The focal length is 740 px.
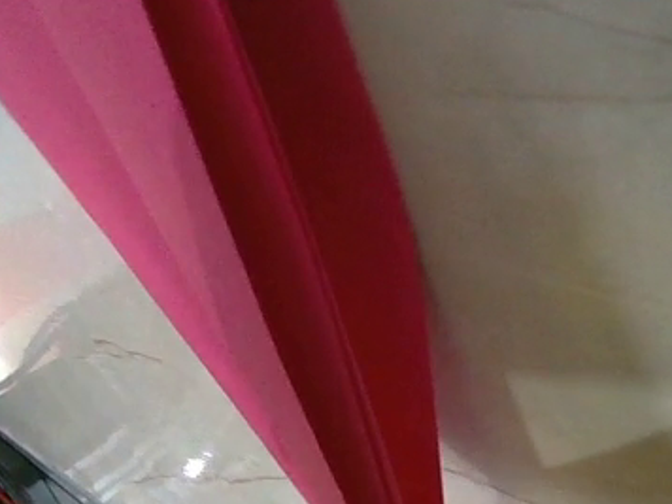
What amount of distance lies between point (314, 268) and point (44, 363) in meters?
0.170

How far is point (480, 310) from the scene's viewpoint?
0.075 metres

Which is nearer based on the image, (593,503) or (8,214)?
(593,503)

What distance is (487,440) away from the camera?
8.5 cm

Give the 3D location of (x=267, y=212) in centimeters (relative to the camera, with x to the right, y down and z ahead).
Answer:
(-0.7, -0.4, 7.2)

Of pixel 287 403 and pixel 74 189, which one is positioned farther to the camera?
pixel 74 189

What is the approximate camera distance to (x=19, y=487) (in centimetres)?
34.9

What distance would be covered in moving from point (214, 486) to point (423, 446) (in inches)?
3.91

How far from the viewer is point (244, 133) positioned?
71 millimetres

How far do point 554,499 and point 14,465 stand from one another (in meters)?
0.331

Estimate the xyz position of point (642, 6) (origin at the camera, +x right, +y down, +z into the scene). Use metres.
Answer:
(0.020, -0.016, 0.051)

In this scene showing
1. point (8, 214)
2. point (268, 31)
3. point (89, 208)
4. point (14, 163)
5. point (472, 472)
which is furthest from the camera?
point (8, 214)

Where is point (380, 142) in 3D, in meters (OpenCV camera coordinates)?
(0.004, -0.010, 0.073)

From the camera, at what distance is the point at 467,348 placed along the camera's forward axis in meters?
0.080

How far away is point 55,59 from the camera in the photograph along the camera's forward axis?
4.08 inches

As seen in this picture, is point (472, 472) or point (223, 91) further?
point (472, 472)

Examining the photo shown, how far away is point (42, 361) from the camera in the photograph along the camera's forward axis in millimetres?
218

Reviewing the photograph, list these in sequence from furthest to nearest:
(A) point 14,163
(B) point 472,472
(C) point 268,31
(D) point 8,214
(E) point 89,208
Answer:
(D) point 8,214 > (A) point 14,163 > (E) point 89,208 > (B) point 472,472 > (C) point 268,31

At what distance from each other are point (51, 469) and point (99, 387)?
0.481ft

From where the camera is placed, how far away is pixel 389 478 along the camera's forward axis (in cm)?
7.6

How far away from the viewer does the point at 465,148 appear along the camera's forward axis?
67 mm

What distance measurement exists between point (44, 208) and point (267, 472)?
0.228 feet
